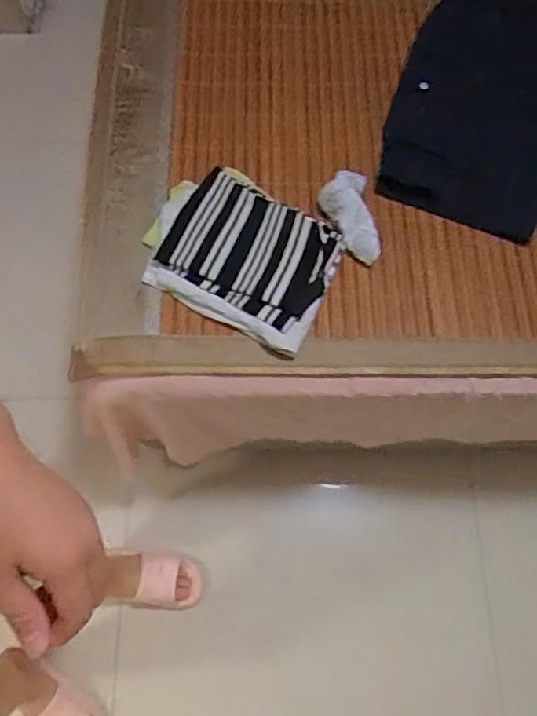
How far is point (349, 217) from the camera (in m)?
1.033
